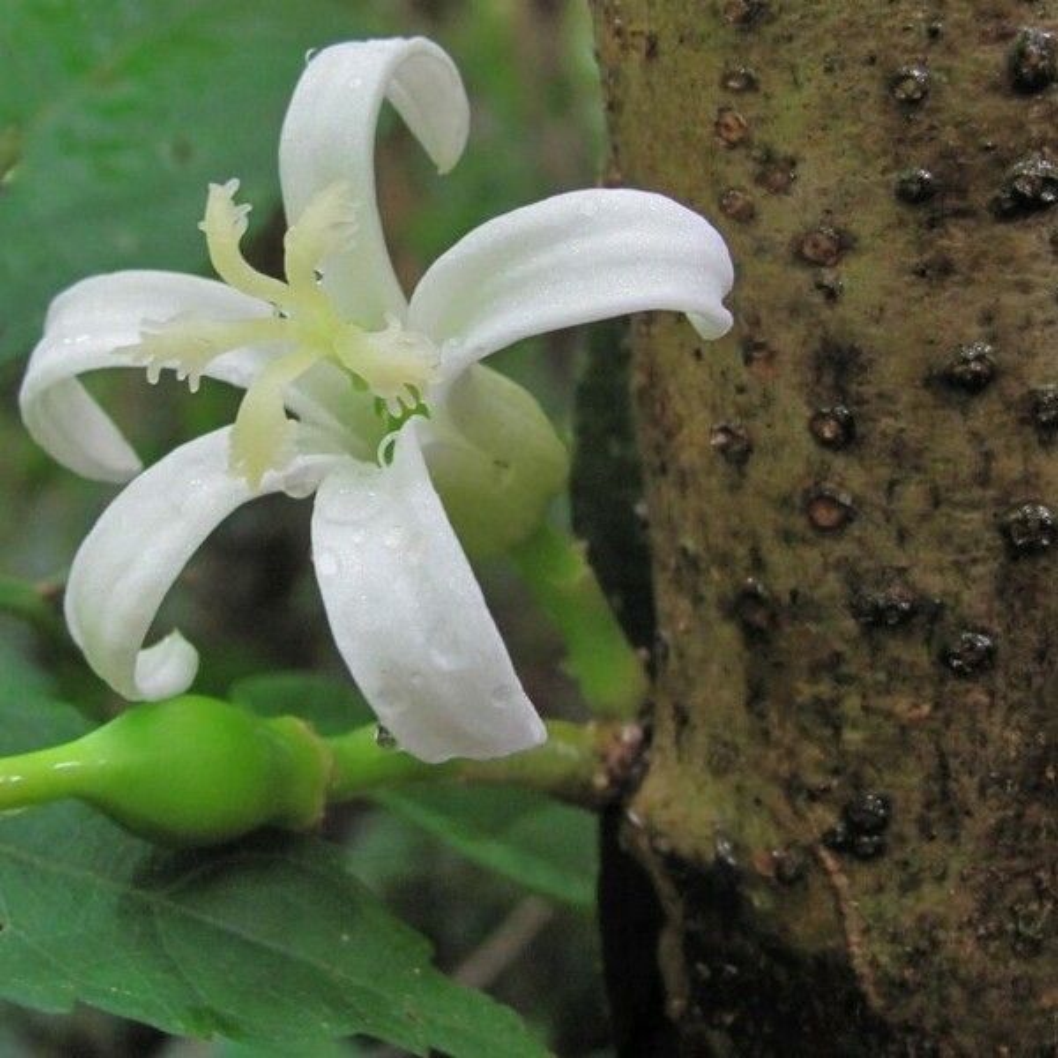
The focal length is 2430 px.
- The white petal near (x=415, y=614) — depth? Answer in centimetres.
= 10.2
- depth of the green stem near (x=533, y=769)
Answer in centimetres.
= 12.4
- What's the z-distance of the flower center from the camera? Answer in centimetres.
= 11.5
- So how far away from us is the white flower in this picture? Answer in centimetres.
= 12.0
